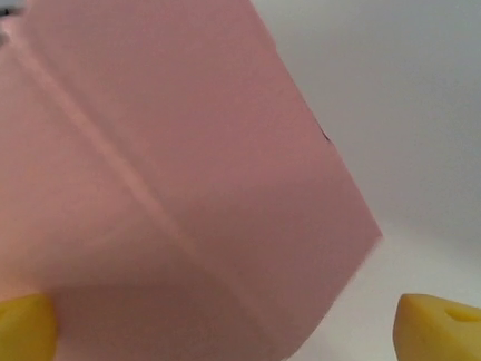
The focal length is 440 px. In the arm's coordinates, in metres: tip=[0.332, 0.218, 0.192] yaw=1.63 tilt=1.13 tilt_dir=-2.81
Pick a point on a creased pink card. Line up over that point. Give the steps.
Creased pink card: pixel (156, 181)
Where the gripper would land: (260, 325)
Offset right in the image ~ -0.004 m
Offset up in the image ~ 0.022 m
Image right, in the arm's axes = (cos(yaw), sin(yaw)) = (cos(1.63), sin(1.63)) = (-0.059, 0.998)
Image up, in the arm's axes = (-sin(yaw), cos(yaw)) = (-0.998, -0.059)
Move = offset right * image right + offset up * image up = -0.004 * (-0.059, 0.998) + 0.022 * (-0.998, -0.059) = (-0.022, -0.005) m
New position = tip + move = (0.332, 0.218) + (-0.022, -0.005) = (0.310, 0.213) m
Length of the move = sqrt((-0.022)**2 + (-0.005)**2) = 0.023 m
Already lined up (within 0.02 m)? 0.023 >= 0.02, so no
